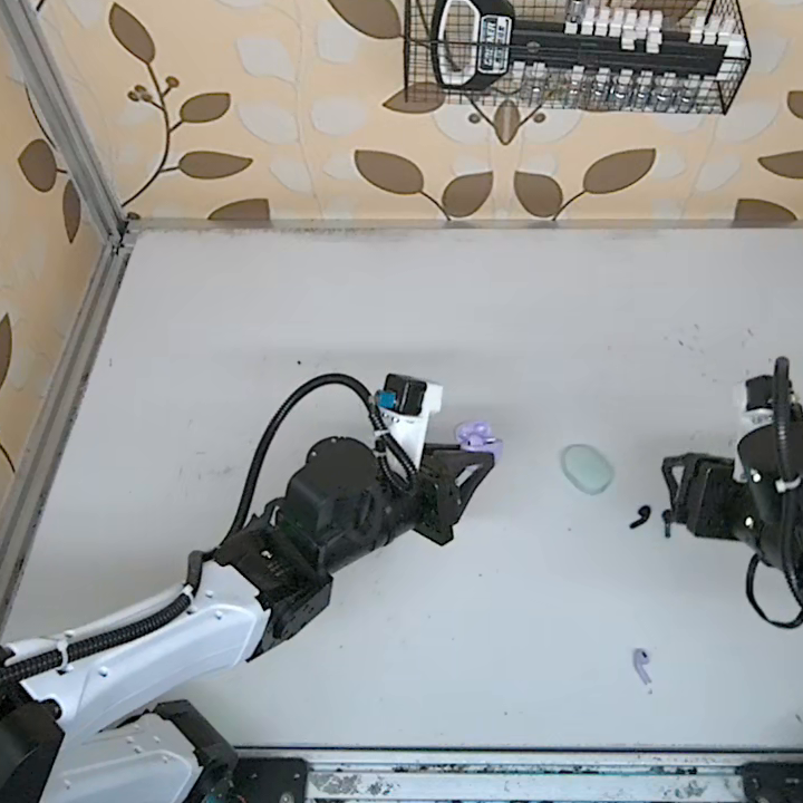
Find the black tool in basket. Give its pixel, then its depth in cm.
(479, 37), 84.7 cm
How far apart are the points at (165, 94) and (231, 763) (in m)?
0.807
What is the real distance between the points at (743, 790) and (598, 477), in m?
0.327
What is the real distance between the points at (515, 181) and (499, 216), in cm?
7.3
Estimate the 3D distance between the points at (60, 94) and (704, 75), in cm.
80.8
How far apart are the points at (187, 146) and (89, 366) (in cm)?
33.0
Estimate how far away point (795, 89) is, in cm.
108.2
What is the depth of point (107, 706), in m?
0.483
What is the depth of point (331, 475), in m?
0.629
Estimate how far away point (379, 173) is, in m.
1.198
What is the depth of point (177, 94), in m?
1.090
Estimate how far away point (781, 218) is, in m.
1.248
